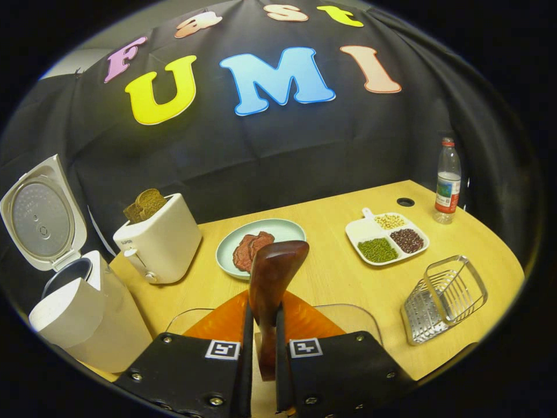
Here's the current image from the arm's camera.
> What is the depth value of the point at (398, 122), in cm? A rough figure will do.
Depth: 52 centimeters.
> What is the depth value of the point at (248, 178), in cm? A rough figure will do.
Depth: 62 centimeters.
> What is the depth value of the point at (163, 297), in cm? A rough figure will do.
Depth: 31 centimeters.
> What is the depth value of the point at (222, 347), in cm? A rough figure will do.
Depth: 6 centimeters.
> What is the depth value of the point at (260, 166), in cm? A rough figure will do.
Depth: 60 centimeters.
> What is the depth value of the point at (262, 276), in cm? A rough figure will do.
Depth: 9 centimeters.
